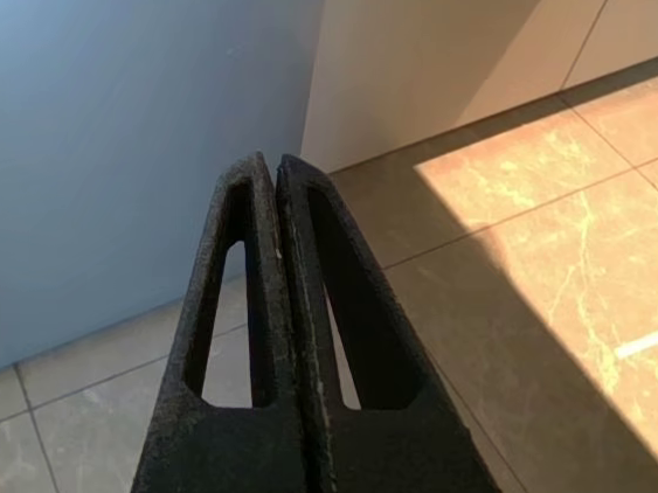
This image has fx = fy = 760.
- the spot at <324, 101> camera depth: 115.5 cm
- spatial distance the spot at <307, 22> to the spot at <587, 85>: 96.9 cm
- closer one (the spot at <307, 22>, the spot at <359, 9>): the spot at <307, 22>
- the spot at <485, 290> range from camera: 135.5 cm
